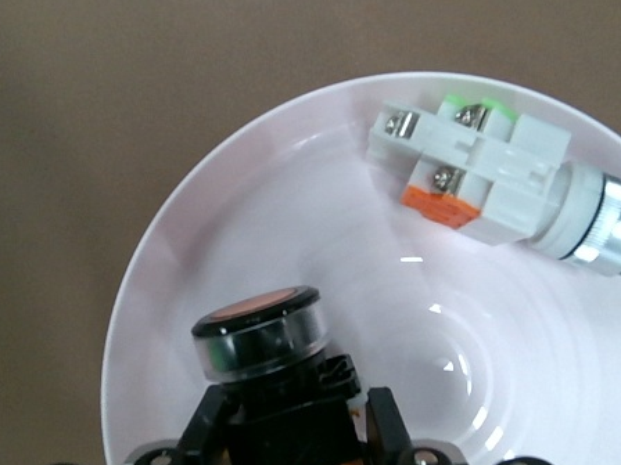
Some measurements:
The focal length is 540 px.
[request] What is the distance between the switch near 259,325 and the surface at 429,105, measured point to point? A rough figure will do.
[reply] 8 cm
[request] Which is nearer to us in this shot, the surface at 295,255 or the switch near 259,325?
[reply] The switch near 259,325
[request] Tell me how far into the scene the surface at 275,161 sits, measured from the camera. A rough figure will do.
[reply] 16 cm
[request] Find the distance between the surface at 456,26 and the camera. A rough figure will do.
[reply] 18 cm
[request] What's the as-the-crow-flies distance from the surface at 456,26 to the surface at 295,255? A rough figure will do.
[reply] 9 cm
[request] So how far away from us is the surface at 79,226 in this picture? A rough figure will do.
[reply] 18 cm
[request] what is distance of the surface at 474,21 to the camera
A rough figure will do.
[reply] 18 cm
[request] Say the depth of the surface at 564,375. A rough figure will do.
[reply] 16 cm
